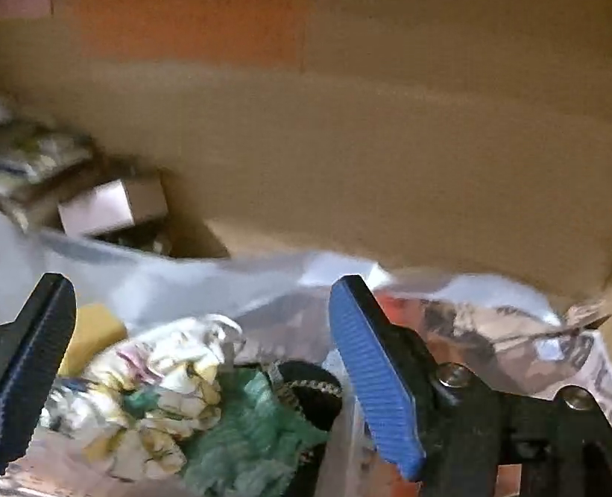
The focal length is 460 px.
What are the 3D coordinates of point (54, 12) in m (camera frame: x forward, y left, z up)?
(0.330, 0.223, 0.212)

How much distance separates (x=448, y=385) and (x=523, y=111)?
0.975 ft

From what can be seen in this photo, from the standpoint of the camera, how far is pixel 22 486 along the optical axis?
0.21 metres

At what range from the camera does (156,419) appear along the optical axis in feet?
0.62

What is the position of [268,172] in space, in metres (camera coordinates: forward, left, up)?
(0.382, 0.031, 0.063)

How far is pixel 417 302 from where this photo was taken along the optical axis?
0.42 m

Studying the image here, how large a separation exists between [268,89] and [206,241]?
159 millimetres

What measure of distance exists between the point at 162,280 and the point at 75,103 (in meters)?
0.19

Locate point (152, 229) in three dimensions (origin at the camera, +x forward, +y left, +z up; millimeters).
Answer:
(390, 134, 15)

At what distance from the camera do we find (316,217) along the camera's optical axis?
39.6cm

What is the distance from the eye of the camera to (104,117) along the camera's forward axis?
0.38 metres

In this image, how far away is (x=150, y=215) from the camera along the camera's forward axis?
1.235ft

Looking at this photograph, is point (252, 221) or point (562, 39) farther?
point (252, 221)

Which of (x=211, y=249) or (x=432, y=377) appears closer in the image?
(x=432, y=377)

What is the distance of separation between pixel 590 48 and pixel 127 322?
16.59 inches

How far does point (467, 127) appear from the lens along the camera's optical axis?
331mm

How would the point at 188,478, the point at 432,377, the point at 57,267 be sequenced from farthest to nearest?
the point at 57,267
the point at 188,478
the point at 432,377

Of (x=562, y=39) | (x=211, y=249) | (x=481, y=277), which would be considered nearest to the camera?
(x=562, y=39)

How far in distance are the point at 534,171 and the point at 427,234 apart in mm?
105

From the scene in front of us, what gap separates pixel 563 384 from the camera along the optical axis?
0.35 metres

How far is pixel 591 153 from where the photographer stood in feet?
1.05

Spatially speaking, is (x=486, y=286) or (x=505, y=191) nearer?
(x=505, y=191)

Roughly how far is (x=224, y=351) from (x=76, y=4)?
323mm
